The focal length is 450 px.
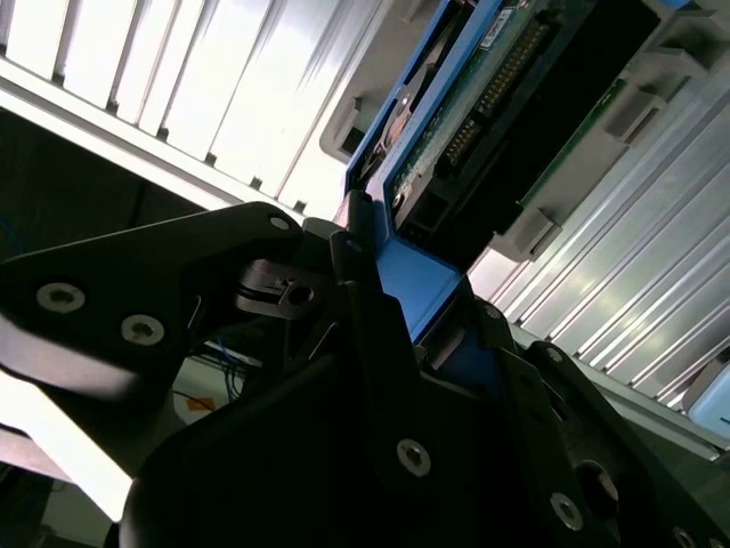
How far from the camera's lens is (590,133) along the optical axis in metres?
0.342

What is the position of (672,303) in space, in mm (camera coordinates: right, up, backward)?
(295, -30, -428)

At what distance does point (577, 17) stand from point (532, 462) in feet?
0.319

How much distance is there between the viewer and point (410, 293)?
133 millimetres

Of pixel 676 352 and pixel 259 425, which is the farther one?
pixel 676 352

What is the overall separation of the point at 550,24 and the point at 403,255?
6.7 centimetres

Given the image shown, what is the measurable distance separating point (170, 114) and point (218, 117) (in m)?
0.037

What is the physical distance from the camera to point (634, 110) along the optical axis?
12.59 inches

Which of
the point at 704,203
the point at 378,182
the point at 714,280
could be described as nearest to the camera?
the point at 378,182

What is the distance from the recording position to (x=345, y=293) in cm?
9.5

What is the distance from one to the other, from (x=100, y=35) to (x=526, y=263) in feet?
1.242

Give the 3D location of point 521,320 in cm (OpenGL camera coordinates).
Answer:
(15.3, -4.7, -43.8)

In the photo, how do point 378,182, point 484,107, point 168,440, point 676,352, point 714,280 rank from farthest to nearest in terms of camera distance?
1. point 676,352
2. point 714,280
3. point 378,182
4. point 484,107
5. point 168,440

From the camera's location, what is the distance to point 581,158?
0.352 metres

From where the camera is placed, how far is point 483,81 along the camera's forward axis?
0.389ft

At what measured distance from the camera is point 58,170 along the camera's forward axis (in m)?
1.198

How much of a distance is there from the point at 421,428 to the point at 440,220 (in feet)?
0.231

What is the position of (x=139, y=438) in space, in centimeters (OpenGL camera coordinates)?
(-3.3, -2.5, -6.7)

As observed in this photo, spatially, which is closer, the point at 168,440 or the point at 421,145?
the point at 168,440

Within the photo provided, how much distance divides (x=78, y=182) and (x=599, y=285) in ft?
4.263

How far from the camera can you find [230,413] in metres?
0.066

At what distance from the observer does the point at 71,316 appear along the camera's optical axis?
67mm

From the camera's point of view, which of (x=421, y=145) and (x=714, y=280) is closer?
(x=421, y=145)
